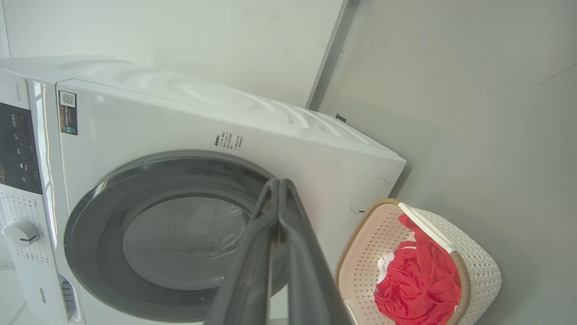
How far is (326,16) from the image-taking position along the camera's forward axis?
86.1 cm

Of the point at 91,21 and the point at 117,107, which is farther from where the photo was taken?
the point at 91,21

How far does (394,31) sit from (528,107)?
472 mm

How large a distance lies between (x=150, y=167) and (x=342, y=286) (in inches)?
18.49

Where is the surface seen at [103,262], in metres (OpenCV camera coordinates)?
(-0.371, 0.167, 0.431)

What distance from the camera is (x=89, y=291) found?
17.38 inches

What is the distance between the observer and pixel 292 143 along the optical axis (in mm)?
437

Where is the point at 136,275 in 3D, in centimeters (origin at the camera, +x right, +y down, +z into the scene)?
(-34.3, 21.5, 48.9)

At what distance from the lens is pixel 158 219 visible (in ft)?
1.53

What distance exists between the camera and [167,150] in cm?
38.4

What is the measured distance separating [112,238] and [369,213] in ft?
1.68

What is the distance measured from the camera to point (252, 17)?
0.80 metres

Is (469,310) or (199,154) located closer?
(469,310)

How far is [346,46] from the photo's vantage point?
37.21 inches

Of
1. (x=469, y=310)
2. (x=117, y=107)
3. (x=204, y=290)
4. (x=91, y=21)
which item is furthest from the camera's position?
(x=91, y=21)

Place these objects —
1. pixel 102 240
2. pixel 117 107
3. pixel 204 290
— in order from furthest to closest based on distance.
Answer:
pixel 204 290 → pixel 102 240 → pixel 117 107

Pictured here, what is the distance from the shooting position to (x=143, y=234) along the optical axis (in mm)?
464

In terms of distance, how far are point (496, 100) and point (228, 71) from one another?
0.82 m

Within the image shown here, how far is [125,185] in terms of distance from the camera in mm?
375

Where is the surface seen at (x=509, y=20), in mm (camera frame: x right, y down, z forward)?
(404, -292, 381)

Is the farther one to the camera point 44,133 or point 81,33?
point 81,33

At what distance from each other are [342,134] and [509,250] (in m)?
0.41

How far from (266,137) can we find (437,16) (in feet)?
1.75
